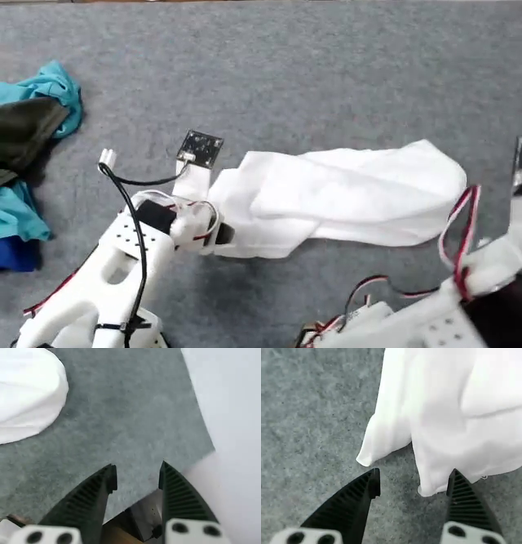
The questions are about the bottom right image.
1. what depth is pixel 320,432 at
14.9 cm
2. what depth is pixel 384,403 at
13.7 cm
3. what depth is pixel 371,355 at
14.2 cm
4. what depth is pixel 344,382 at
14.4 cm
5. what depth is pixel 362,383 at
14.5 cm
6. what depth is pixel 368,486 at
11.3 cm
